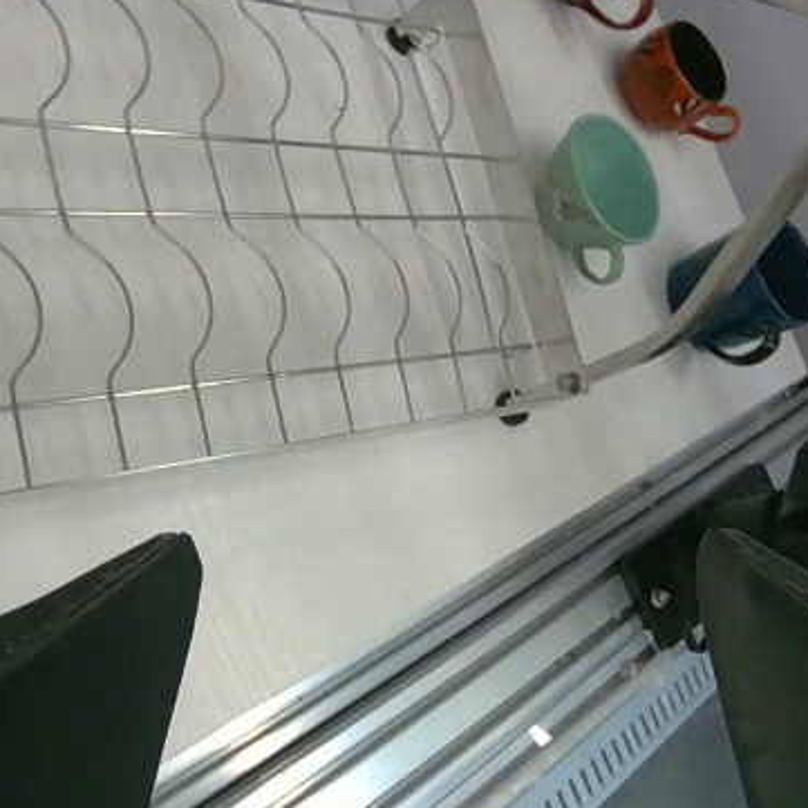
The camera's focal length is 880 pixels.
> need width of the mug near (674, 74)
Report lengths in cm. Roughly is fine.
9
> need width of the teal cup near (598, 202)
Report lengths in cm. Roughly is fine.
9
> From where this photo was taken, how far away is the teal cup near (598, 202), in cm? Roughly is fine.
61
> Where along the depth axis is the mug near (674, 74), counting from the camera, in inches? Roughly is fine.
27
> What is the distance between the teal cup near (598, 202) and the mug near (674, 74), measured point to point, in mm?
163
